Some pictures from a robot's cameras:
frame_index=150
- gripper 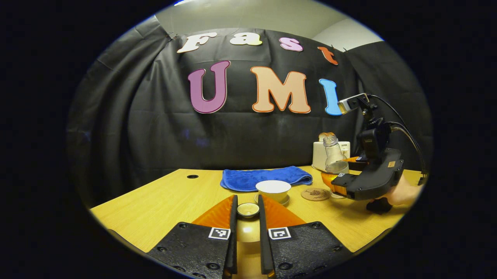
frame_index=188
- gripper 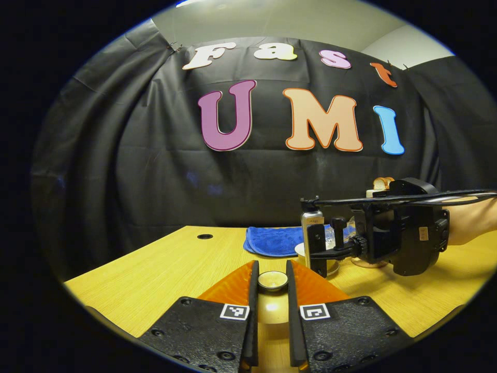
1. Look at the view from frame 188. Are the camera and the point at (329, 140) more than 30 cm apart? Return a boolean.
true
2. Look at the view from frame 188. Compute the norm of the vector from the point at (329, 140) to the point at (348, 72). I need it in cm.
49.4 cm
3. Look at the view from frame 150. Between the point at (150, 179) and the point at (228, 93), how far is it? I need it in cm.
67.7 cm
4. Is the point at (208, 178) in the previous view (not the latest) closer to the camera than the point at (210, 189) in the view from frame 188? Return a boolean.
true
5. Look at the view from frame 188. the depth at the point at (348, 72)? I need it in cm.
52.9 cm
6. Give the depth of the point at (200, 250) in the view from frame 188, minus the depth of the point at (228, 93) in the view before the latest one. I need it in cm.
-18.4 cm
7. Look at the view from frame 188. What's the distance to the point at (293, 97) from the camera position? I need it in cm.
55.0 cm
